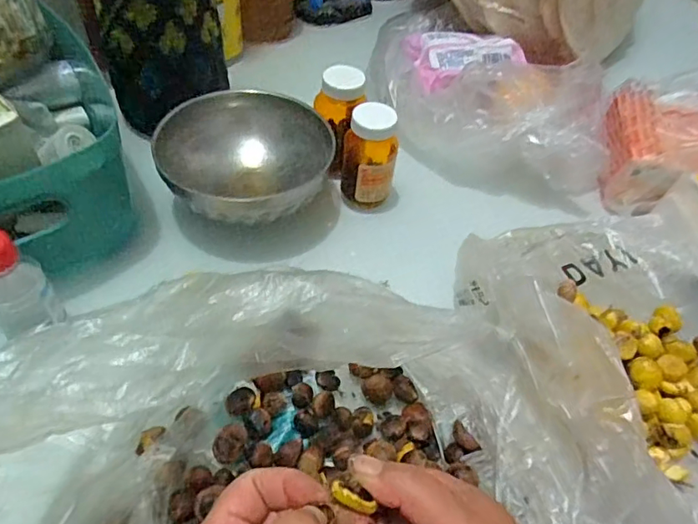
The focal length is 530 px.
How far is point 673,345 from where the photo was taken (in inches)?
16.49

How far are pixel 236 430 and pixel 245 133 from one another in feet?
0.88

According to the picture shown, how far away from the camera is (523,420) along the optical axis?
0.35 meters

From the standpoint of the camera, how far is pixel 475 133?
0.51m

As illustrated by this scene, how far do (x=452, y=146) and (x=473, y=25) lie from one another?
21.2 centimetres

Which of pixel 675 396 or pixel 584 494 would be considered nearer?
pixel 584 494

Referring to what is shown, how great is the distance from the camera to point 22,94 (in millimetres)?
473

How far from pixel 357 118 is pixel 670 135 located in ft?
0.99

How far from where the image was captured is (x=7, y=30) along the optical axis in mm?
429

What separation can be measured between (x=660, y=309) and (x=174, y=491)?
15.67 inches

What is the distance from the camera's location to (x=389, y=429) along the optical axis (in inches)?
14.42

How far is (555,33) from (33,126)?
558 millimetres

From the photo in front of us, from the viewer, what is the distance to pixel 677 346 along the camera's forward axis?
41.5 centimetres

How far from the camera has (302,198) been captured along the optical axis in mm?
438

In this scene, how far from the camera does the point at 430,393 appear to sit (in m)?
0.37

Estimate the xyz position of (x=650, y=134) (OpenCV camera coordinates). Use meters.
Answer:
(0.289, -0.122, 0.506)

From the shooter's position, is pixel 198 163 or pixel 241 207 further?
pixel 198 163

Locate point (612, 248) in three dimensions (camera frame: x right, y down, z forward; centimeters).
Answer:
(22.7, -1.2, 45.6)

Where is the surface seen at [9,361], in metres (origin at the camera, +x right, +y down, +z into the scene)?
(-0.147, 0.043, 0.230)

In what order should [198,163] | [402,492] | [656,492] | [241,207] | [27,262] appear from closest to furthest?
[402,492] < [656,492] < [27,262] < [241,207] < [198,163]

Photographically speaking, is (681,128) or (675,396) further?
(681,128)

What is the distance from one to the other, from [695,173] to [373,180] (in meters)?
0.29

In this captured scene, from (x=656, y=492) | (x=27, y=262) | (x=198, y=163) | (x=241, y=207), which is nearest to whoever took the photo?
(x=656, y=492)
